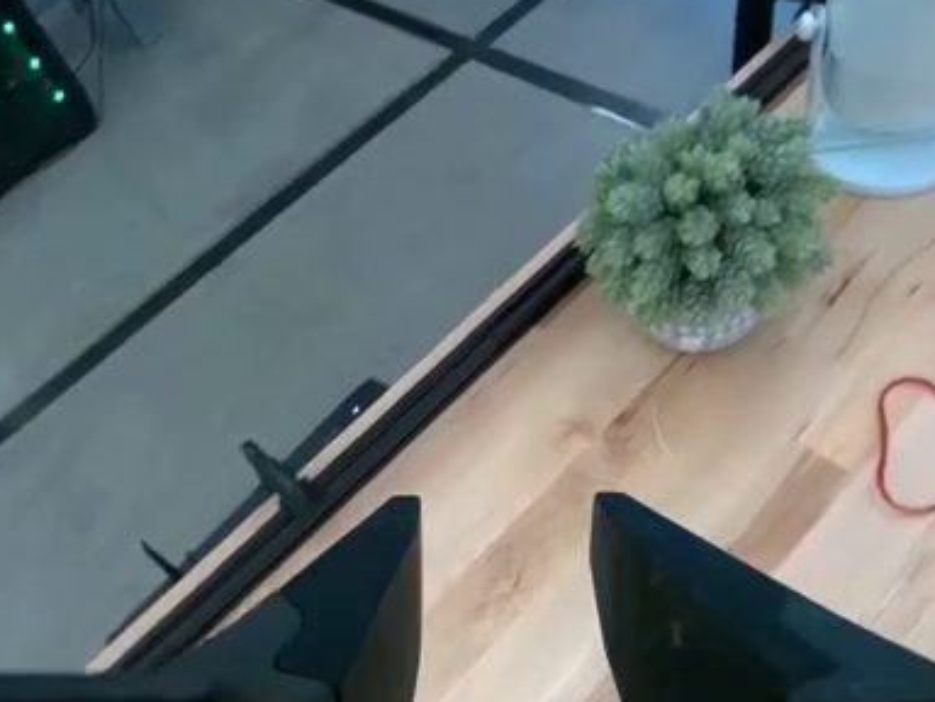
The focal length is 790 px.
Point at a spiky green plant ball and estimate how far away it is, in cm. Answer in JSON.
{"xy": [697, 230], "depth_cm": 41.9}
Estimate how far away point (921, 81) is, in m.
0.487
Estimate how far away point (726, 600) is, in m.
0.073
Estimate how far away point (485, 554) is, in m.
0.478
